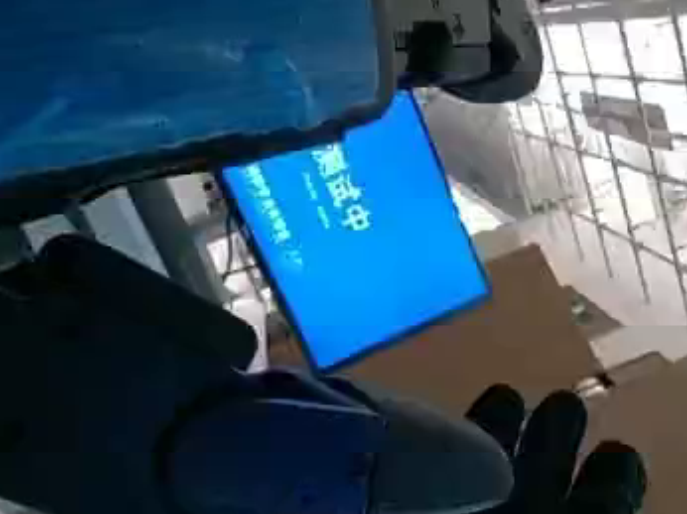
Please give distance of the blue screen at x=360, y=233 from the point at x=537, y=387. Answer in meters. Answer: 2.98 m.
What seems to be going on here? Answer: Some kind of equipment test
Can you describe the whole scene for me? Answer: A bright blue screen with white Chinese writing sits at a tilt in the middle of the view, with brown surfaces beside it. Dark, rounded gripper or robot parts fill the lower left and bottom, and a large blue panel with a dark edge covers the upper left. A bright area with a grid of bars is in the background at the upper right.
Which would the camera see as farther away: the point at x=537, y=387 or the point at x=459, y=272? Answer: The point at x=537, y=387.
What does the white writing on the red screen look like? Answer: The screen is actually blue, and its white writing looks like Chinese characters.
